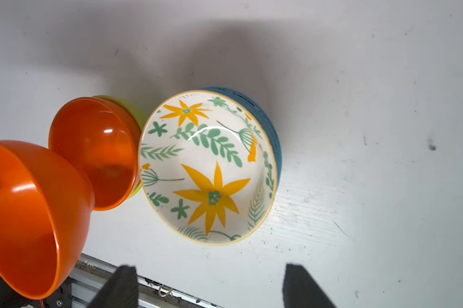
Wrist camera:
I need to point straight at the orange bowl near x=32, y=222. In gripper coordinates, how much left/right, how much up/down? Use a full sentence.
In the gripper's frame, pointing the fingers straight at the orange bowl near x=32, y=222 calls for a shift of 0.154 m left and 0.090 m down.
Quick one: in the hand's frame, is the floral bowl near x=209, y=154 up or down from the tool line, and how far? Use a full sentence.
The up/down offset of the floral bowl near x=209, y=154 from the tool axis, in the gripper's frame, is 0.058 m down.
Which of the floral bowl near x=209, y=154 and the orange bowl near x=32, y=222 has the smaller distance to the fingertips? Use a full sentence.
Of the floral bowl near x=209, y=154 and the orange bowl near x=32, y=222, the one closer to the gripper's fingertips is the floral bowl.
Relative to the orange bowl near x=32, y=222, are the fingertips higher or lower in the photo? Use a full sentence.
In the photo, the fingertips appear lower than the orange bowl near x=32, y=222.
